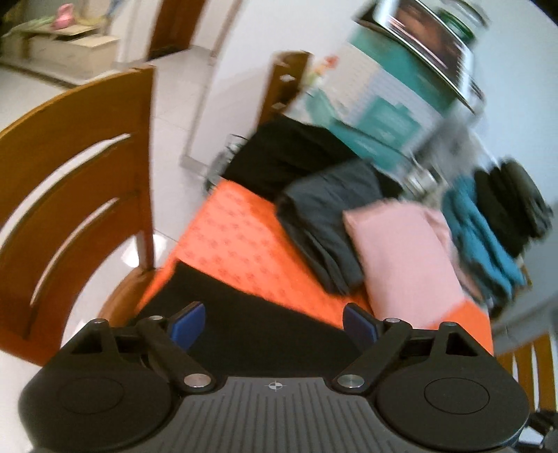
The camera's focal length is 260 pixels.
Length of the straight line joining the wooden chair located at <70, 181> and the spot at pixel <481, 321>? Somewhere around 94.7 centimeters.
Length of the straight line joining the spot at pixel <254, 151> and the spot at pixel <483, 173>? Somewhere around 60.6 centimeters.
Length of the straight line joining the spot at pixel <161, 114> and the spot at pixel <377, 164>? Somewhere around 171.6 centimeters.
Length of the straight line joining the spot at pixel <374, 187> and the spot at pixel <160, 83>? Somewhere around 226.1 centimeters.
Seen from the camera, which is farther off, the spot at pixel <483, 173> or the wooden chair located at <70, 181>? It would be the spot at pixel <483, 173>.
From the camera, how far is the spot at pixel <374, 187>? 38.5 centimeters or so.
